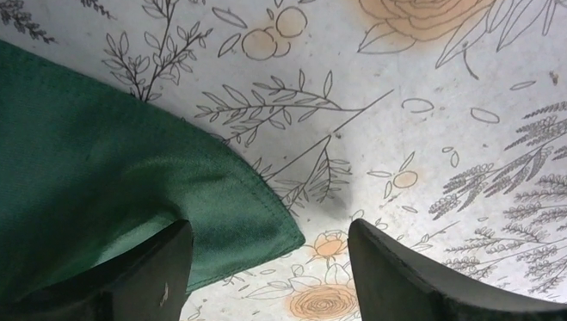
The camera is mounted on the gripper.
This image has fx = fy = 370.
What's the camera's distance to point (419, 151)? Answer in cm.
13.5
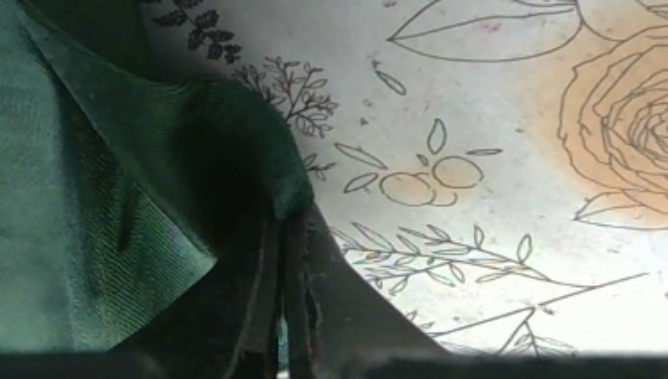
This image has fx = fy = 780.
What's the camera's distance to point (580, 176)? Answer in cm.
12.4
